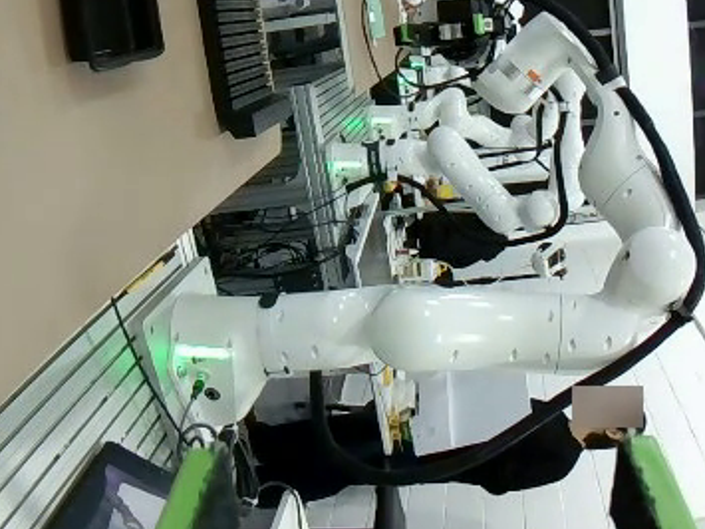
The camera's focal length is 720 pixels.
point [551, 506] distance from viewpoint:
2.7 m
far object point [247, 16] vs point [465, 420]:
point [465, 420]
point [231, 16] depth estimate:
0.9 m
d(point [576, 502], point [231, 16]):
2.5 m
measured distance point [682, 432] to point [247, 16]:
2.9 m
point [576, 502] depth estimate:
2.7 m
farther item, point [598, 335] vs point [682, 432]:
point [682, 432]
